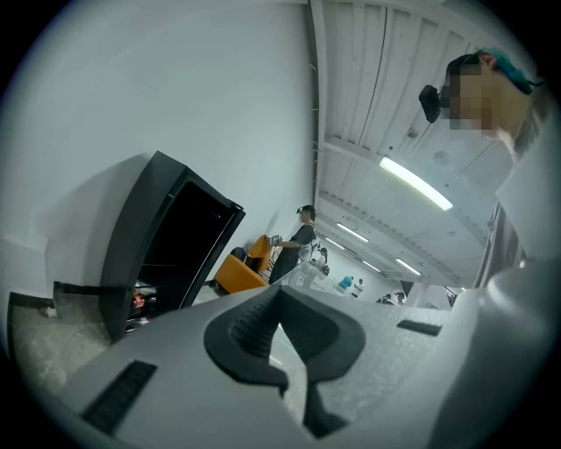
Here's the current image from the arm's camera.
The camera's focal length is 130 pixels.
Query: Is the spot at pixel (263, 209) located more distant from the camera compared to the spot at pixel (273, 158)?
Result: Yes.
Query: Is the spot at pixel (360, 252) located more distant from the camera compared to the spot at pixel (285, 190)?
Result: Yes.
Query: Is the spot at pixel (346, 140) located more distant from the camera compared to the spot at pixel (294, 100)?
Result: Yes.
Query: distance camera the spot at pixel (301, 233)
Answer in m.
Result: 1.57 m.
